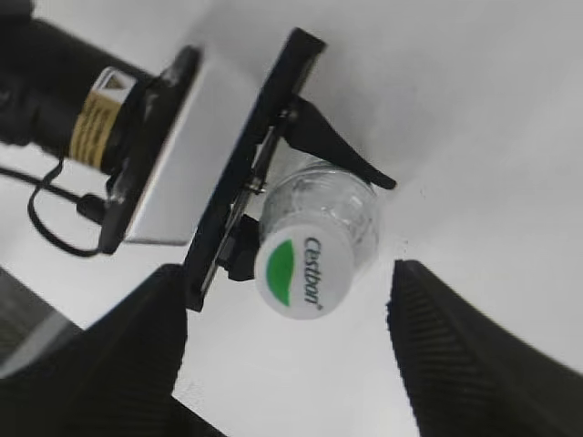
Would you say the bottle at <337, 205> sits to the left of the gripper?
no
Relative to the photo, should the bottle at <337, 205> be pushed down or up so it arrives at the cap at <302, 271>?
down
